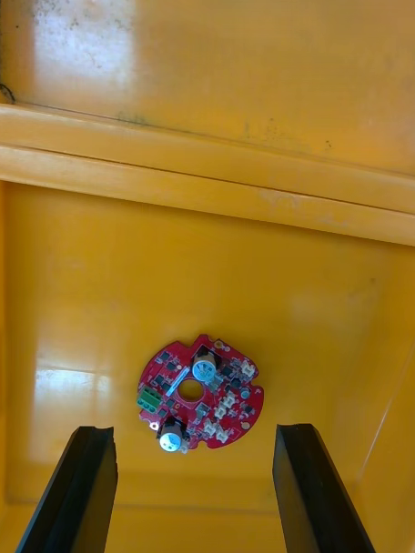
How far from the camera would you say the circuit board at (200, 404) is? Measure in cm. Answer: approximately 26.6 cm
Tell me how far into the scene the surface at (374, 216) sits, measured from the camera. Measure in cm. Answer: approximately 17.1 cm
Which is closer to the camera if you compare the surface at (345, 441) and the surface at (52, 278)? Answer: the surface at (52, 278)
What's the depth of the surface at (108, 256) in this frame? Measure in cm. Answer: approximately 23.2 cm
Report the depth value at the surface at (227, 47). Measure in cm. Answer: approximately 19.7 cm
